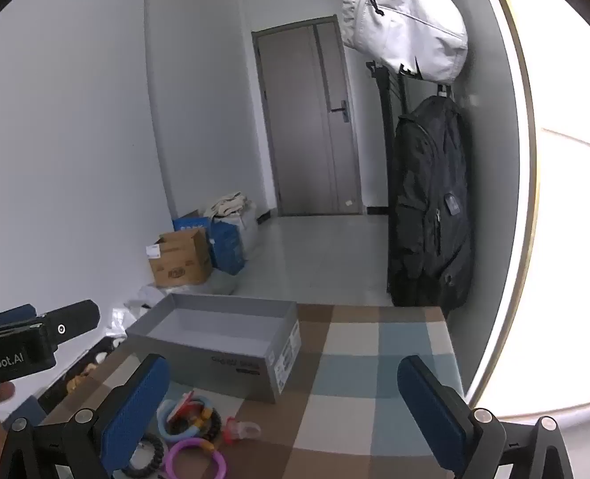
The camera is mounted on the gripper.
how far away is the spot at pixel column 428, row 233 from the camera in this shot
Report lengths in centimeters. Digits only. 44.2
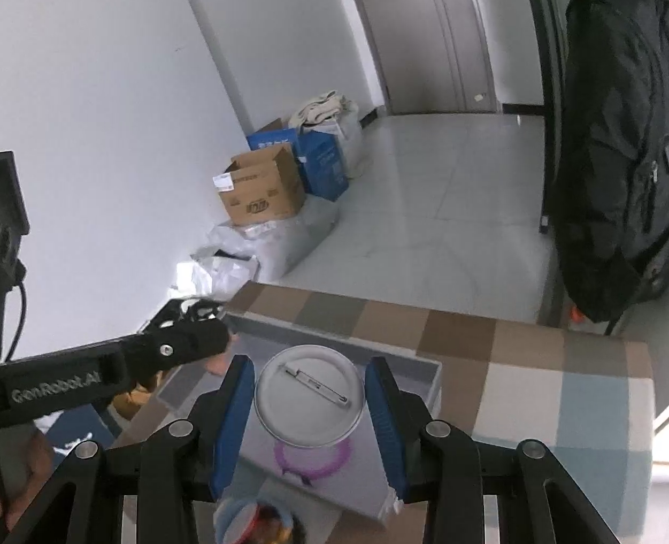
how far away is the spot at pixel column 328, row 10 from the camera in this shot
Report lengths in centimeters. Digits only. 162.4
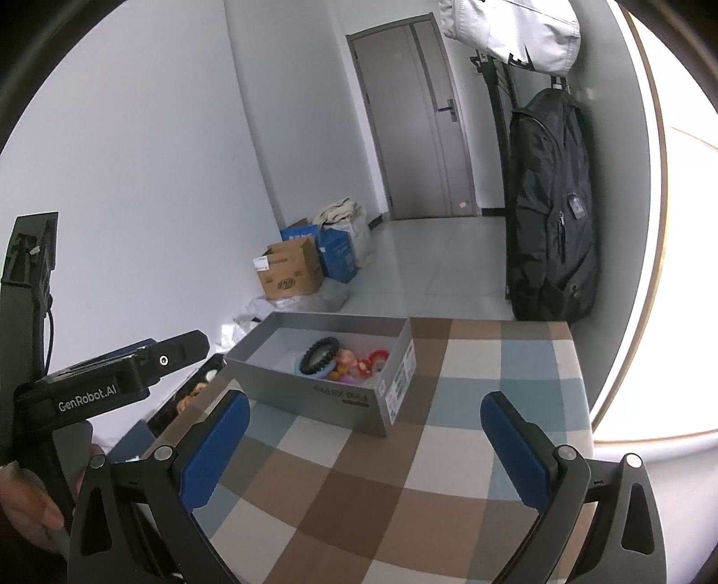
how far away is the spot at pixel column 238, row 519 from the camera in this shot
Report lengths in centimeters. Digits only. 16.3
